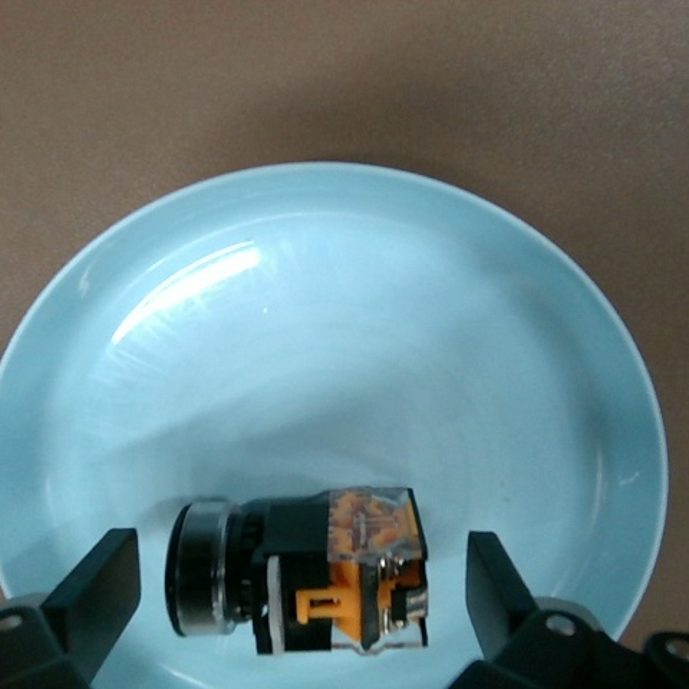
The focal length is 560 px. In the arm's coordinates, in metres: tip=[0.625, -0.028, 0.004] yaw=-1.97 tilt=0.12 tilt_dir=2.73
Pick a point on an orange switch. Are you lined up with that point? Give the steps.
Orange switch: at (299, 573)
Where the gripper would land: (302, 560)
Gap right in the picture ≈ 0.001 m
Gap up in the picture ≈ 0.012 m (as if seen from straight overhead; perspective puts the point's pixel below the landing spot)
Picture right, in the arm's axes = (cos(yaw), sin(yaw)) = (cos(-1.97), sin(-1.97)) = (-0.389, -0.921)
Picture up, in the arm's axes = (-sin(yaw), cos(yaw)) = (0.921, -0.389)
Move = gap right × picture right + gap up × picture up = 0.001 × (-0.389, -0.921) + 0.012 × (0.921, -0.389) = (0.011, -0.006) m
New position = tip + move = (0.625, -0.028) + (0.011, -0.006) = (0.636, -0.034) m
Length of the move = √(0.011² + (-0.006)²) = 0.013 m
Lined up (within 0.02 m)? 0.013 < 0.02, so yes
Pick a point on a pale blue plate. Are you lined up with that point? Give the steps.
Pale blue plate: at (305, 316)
Where the gripper would land: (302, 560)
Gap right in the picture ≈ 0.003 m
Gap up in the picture ≈ 0.073 m
Picture right, in the arm's axes = (cos(yaw), sin(yaw)) = (cos(-1.97), sin(-1.97)) = (-0.389, -0.921)
Picture up, in the arm's axes = (-sin(yaw), cos(yaw)) = (0.921, -0.389)
Move = gap right × picture right + gap up × picture up = 0.003 × (-0.389, -0.921) + 0.073 × (0.921, -0.389) = (0.066, -0.031) m
New position = tip + move = (0.625, -0.028) + (0.066, -0.031) = (0.691, -0.059) m
Length of the move = √(0.066² + (-0.031)²) = 0.073 m
Lined up (within 0.02 m)? 0.073 ≥ 0.02, so no
